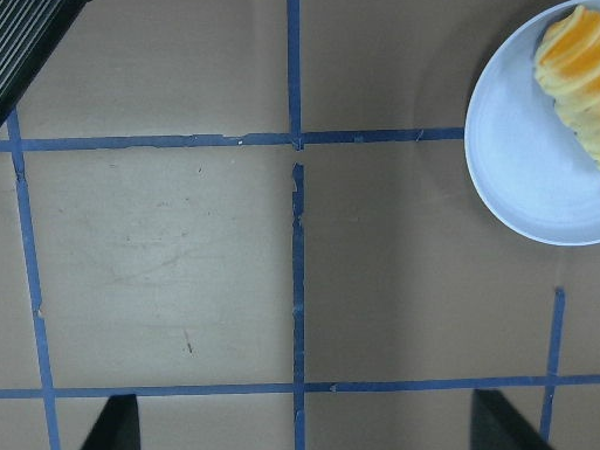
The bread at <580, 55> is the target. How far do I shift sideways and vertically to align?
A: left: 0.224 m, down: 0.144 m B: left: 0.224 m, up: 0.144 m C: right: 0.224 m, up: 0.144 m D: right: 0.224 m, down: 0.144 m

C: right: 0.224 m, up: 0.144 m

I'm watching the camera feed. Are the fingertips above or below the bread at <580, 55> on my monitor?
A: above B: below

B: below

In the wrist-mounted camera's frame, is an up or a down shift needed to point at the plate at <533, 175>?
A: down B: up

B: up

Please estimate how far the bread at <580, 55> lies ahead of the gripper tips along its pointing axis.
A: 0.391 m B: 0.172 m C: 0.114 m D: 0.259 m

D: 0.259 m

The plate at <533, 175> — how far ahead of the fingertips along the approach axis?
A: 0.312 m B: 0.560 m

A: 0.312 m

